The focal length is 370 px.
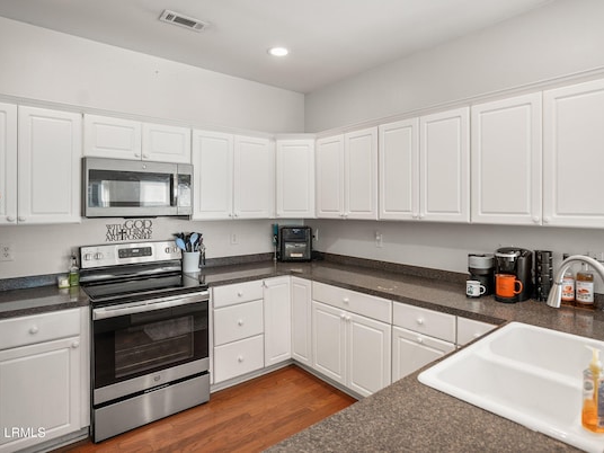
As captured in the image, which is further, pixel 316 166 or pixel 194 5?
pixel 316 166

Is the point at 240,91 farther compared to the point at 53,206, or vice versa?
the point at 240,91

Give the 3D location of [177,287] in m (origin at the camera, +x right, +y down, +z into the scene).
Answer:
(-0.91, 0.45, 2.75)

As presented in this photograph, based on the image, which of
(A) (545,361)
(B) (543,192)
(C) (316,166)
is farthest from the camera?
(C) (316,166)

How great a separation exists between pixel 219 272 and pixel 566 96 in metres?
2.85

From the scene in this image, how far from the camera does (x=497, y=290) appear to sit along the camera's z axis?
7.24ft

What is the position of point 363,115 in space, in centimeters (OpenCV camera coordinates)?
(61, -110, 361)

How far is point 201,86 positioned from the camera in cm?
359

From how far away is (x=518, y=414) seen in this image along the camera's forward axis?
1.00 meters

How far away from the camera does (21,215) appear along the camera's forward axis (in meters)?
2.49

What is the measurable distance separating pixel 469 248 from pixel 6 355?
3073 millimetres

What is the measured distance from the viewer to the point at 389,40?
2885mm

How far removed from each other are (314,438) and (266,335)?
2386 mm

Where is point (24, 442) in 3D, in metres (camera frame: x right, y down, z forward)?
(-1.64, 1.28, 2.28)

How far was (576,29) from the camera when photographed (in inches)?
85.5

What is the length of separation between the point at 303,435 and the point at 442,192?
6.77 feet

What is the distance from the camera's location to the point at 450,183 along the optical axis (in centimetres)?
254

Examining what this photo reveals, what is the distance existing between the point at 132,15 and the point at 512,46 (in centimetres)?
264

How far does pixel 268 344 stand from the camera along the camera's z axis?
3.29 m

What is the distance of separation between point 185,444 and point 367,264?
2.09 meters

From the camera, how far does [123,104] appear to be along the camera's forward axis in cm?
317

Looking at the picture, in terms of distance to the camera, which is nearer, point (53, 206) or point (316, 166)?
point (53, 206)

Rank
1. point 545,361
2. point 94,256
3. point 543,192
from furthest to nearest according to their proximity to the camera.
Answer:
point 94,256, point 543,192, point 545,361
